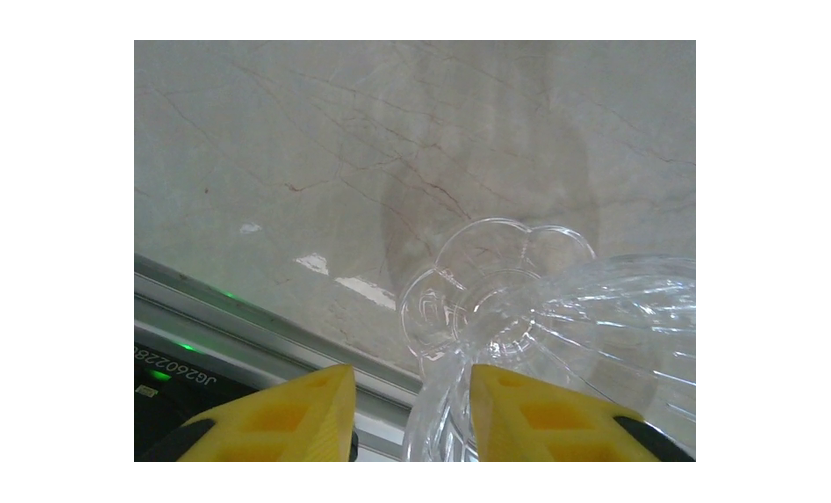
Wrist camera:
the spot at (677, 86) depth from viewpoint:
0.14 m
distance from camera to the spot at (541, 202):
0.15 m
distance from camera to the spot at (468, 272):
0.16 m
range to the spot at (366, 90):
0.13 m
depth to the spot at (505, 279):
0.16 m
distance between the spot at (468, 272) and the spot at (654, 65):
0.12 m
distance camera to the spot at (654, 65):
0.14 m
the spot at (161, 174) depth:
0.13 m
